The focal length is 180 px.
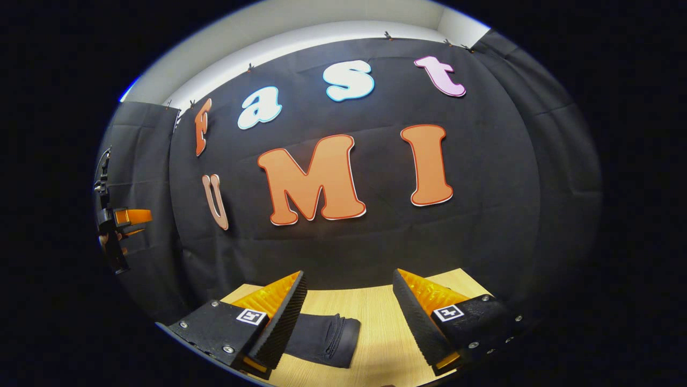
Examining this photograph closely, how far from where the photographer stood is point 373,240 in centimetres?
59.0

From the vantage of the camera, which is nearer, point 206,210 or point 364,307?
point 364,307

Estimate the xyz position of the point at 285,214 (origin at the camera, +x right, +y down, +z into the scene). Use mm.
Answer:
(-218, 70, 606)

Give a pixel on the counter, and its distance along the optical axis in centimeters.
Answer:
[376,322], 39.9 centimeters

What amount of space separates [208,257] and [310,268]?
0.653 meters

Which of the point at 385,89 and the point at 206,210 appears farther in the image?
the point at 206,210

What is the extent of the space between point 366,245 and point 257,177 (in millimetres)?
511

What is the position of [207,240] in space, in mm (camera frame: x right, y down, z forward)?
(-754, 265, 695)

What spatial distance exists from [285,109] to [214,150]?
1.390 ft

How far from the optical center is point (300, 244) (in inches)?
24.70

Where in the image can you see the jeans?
(321, 338)

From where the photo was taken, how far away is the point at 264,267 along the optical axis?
0.687m

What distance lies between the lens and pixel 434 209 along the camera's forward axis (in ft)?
1.781

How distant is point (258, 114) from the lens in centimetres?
57.5

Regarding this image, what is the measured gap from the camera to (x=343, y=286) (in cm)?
64.7

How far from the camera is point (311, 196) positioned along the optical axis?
582 mm

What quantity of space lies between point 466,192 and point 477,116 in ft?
1.184

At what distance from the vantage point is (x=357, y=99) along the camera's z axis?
20.53 inches
